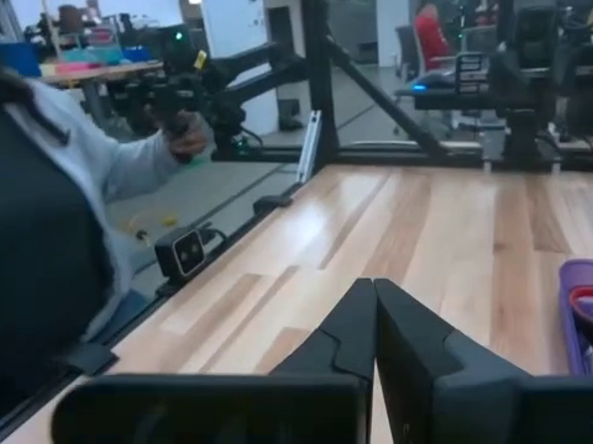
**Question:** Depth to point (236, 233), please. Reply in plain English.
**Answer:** The z-distance from the camera to point (236, 233) is 0.567 metres.

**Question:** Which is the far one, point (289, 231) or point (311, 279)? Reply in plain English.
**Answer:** Checking point (289, 231) against point (311, 279), the farther from the camera turns out to be point (289, 231).

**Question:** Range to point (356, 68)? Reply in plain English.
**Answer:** The estimated depth of point (356, 68) from the camera is 0.726 metres.

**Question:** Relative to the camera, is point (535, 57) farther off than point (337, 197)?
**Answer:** nope

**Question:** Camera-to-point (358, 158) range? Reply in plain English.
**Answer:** From the viewpoint of this photo, point (358, 158) is 0.797 metres away.

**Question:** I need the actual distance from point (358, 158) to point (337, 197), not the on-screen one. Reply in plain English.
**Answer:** A straight line from point (358, 158) to point (337, 197) would be 0.182 metres long.

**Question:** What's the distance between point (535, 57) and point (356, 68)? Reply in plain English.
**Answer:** Between point (535, 57) and point (356, 68), the distance is 0.318 metres.

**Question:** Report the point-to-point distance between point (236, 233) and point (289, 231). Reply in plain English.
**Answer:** The distance of point (236, 233) from point (289, 231) is about 0.075 metres.

